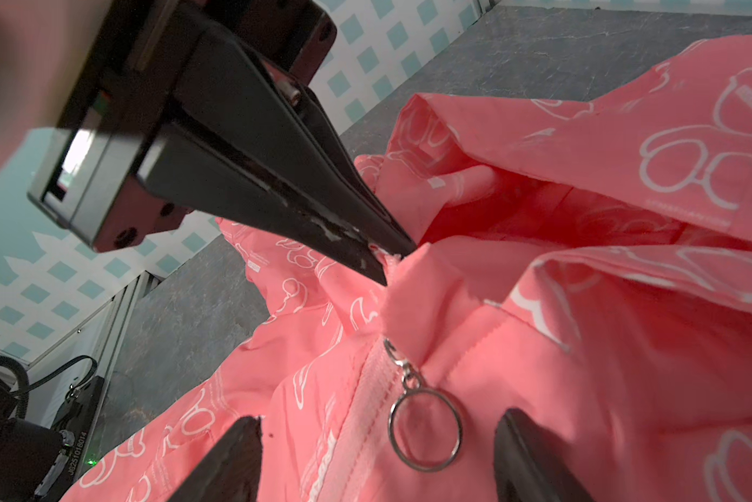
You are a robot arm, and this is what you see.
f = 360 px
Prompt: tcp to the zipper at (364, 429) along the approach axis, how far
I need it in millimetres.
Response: About 20 millimetres

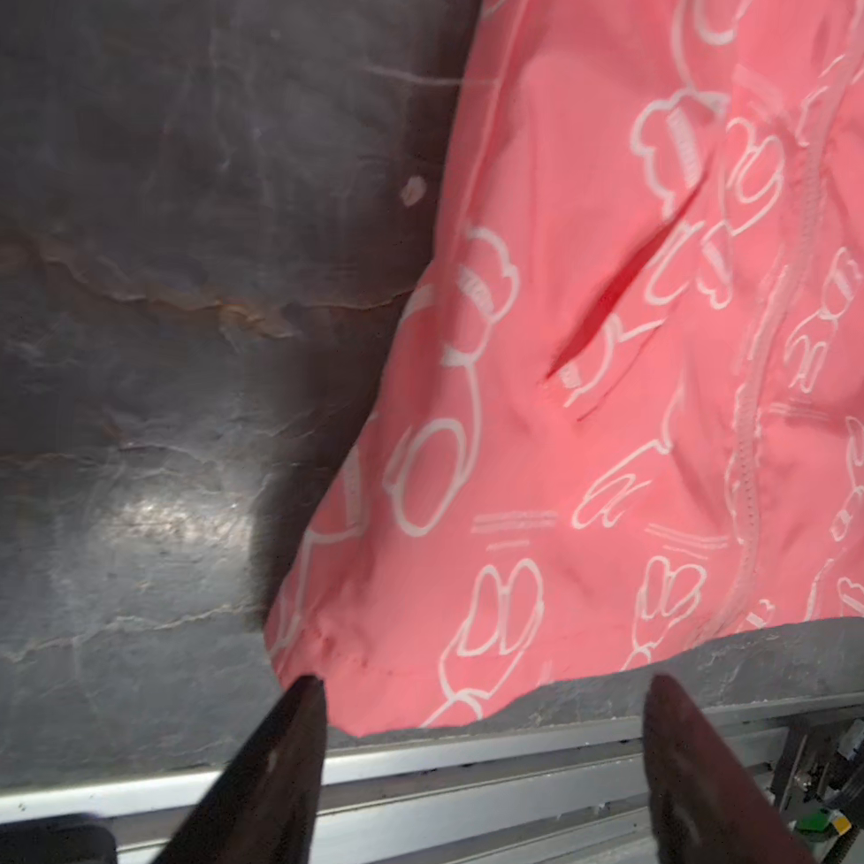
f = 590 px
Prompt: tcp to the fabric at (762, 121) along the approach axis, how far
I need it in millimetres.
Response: About 177 millimetres

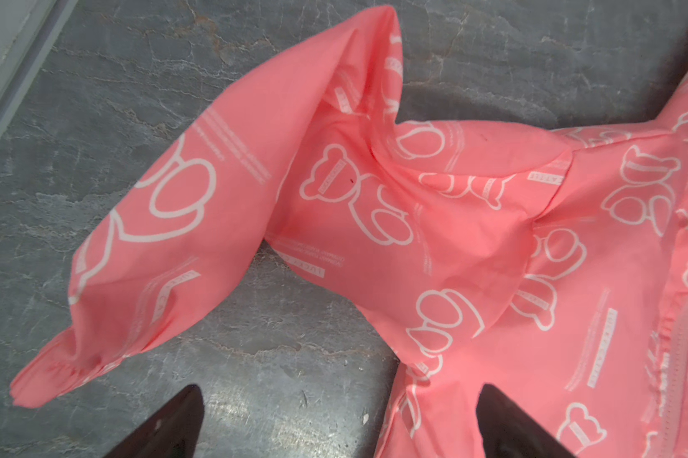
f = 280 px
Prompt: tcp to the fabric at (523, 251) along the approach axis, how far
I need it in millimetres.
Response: About 95 millimetres

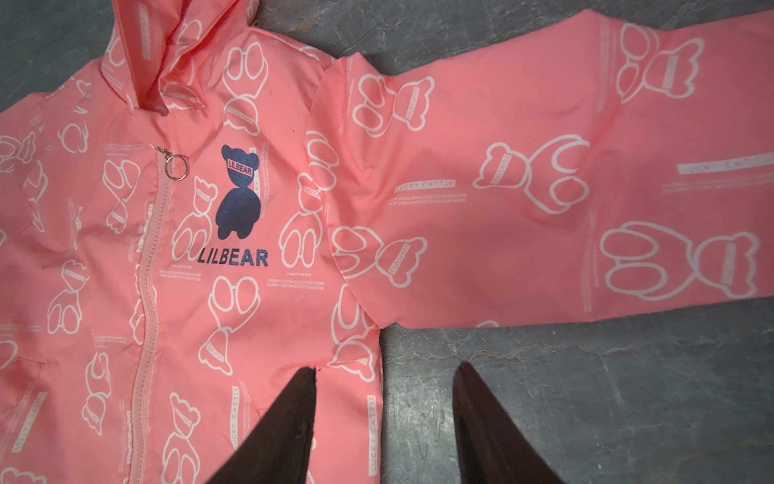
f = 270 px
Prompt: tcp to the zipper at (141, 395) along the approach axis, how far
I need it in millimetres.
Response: About 83 millimetres

